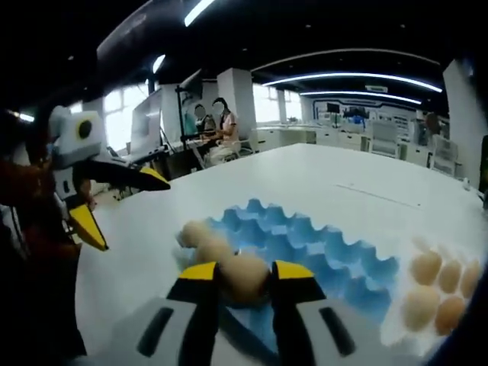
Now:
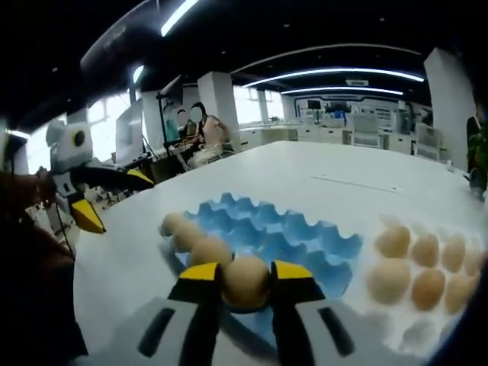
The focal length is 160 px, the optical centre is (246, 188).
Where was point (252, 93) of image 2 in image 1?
[272, 92]
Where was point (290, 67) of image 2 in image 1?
[311, 68]
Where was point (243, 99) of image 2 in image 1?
[262, 98]
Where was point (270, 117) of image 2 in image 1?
[288, 118]
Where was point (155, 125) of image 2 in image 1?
[173, 118]
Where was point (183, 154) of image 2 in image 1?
[199, 149]
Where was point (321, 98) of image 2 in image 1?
[340, 102]
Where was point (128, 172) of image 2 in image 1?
[141, 170]
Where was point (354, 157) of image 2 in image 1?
[378, 167]
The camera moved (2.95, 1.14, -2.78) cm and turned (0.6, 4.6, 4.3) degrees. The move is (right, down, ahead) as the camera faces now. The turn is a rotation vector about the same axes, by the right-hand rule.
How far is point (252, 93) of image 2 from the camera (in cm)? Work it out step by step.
Match in image 1: (272, 92)
Lens distortion: too large to triangulate
Estimated depth ≈ 524.9 cm
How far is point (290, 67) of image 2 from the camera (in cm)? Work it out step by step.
Match in image 1: (311, 68)
Lens distortion: too large to triangulate
Estimated depth ≈ 376.6 cm
